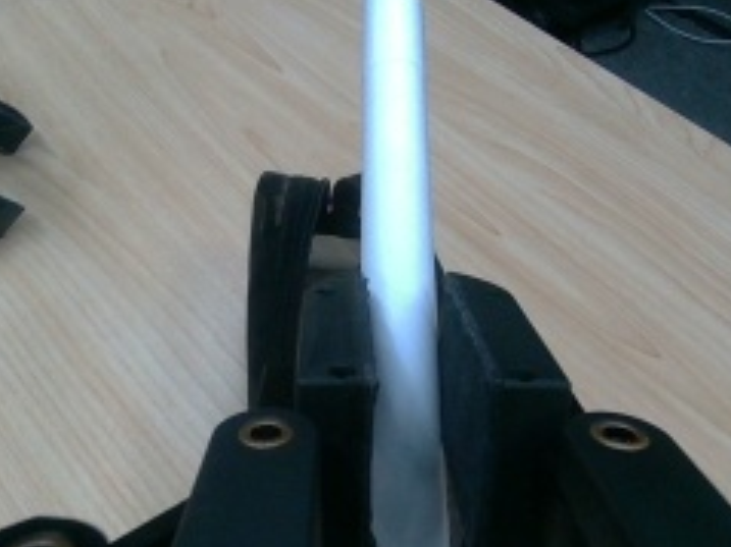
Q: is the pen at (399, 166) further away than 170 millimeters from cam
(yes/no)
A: No
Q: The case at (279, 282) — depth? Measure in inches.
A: It's about 8.7 inches away.
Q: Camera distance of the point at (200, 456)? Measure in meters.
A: About 0.250 meters.
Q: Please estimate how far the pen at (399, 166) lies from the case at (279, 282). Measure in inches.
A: They're about 4.2 inches apart.
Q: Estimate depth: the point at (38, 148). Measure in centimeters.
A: Close to 34.6 centimeters.
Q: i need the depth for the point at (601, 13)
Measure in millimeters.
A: Somewhere near 1835 millimeters.
